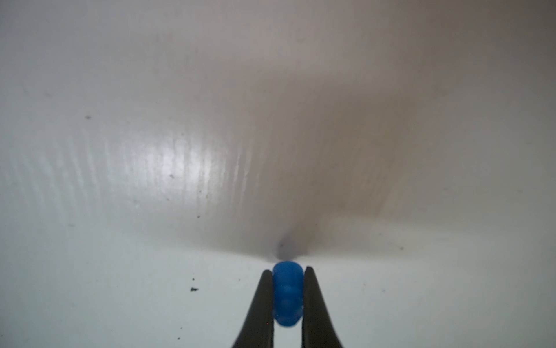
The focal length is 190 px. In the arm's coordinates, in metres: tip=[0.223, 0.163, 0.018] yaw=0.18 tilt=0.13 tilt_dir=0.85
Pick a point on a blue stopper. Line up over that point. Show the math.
Blue stopper: at (287, 298)
Where the gripper would land: (283, 281)
Offset right in the image ≈ 0.001 m
Offset up in the image ≈ 0.004 m
Image right, in the arm's axes = (cos(yaw), sin(yaw)) = (cos(0.18), sin(0.18)) = (0.984, 0.179)
Image up, in the arm's axes = (-sin(yaw), cos(yaw)) = (-0.179, 0.984)
Move = offset right × image right + offset up × image up = 0.001 × (0.984, 0.179) + 0.004 × (-0.179, 0.984) = (0.000, 0.004) m
Target = tip + move = (0.223, 0.163) + (0.000, 0.004) = (0.223, 0.167) m
Length of the move = √(0.000² + 0.004²) = 0.004 m
Lined up already (within 0.02 m)? 0.004 < 0.02, so yes
